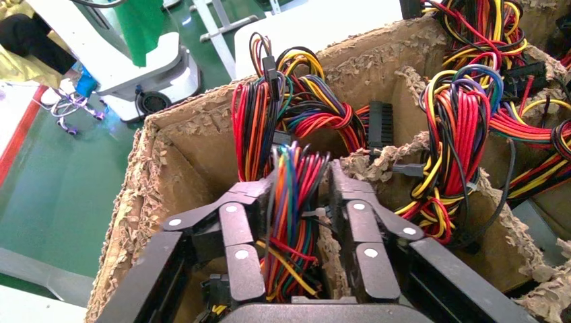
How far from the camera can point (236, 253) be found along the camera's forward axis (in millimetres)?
86

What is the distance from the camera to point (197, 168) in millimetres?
277

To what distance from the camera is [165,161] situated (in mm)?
237

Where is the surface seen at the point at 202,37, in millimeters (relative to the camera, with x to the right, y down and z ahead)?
(-711, -1063, 2437)

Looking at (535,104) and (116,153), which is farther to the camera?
(116,153)

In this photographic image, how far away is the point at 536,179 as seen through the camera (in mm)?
184

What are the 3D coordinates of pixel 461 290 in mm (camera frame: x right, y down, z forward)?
(44, 32, 74)

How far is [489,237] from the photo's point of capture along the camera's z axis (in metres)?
0.166

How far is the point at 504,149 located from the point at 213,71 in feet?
6.966

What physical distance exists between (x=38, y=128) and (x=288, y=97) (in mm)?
3123

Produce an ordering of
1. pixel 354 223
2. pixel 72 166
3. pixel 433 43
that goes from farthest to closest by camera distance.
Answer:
1. pixel 72 166
2. pixel 433 43
3. pixel 354 223

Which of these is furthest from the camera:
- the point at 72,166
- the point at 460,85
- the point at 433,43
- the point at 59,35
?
the point at 72,166

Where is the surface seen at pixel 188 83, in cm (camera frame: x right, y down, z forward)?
(-62.8, -51.9, 186.3)

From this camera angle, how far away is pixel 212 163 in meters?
0.277

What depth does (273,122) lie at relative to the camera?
18.3cm

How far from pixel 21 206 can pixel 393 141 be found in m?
2.431

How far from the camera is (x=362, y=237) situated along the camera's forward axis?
0.302 feet

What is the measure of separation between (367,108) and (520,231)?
0.476ft

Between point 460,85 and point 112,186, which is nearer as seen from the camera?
point 460,85

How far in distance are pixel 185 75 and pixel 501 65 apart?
1864 millimetres

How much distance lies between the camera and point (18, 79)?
1.750 meters

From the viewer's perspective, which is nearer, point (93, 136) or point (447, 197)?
point (447, 197)

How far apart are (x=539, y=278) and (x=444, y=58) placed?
0.514 feet
